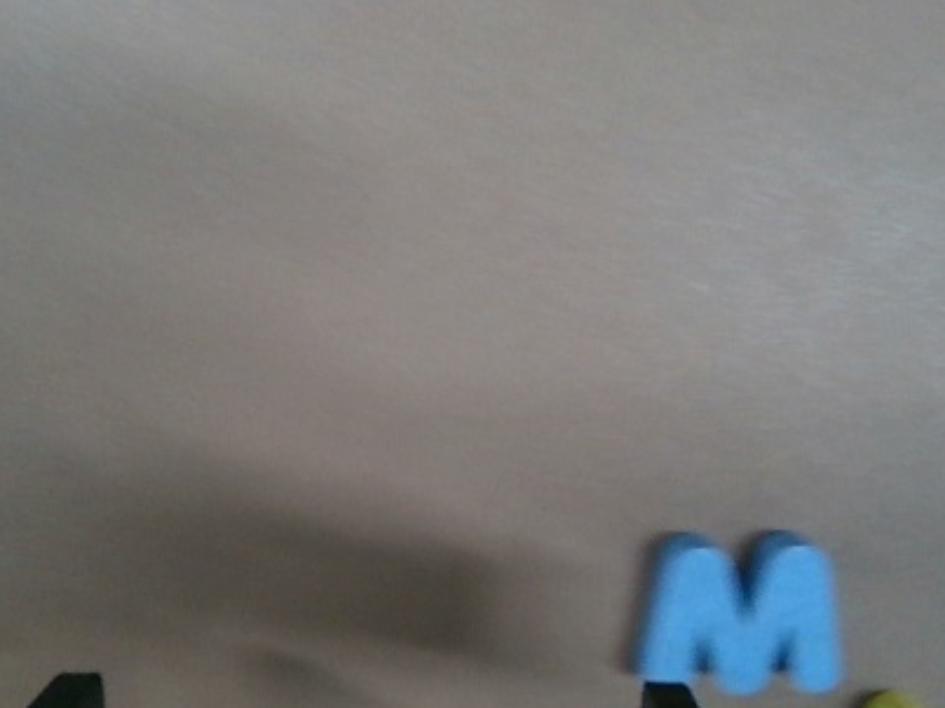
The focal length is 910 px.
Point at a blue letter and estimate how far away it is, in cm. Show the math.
Pixel: (702, 629)
Endpoints: (649, 615), (834, 611)
Size in pixels = √((834 - 649)² + (615 - 611)²) = 185 px
True size ≈ 3.6 cm
Depth = focal length × true size / size in pixels = 910 × 3.6 / 185 = 17.7 cm
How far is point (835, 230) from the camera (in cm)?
16.9
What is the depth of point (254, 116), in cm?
16.4
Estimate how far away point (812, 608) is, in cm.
17.5
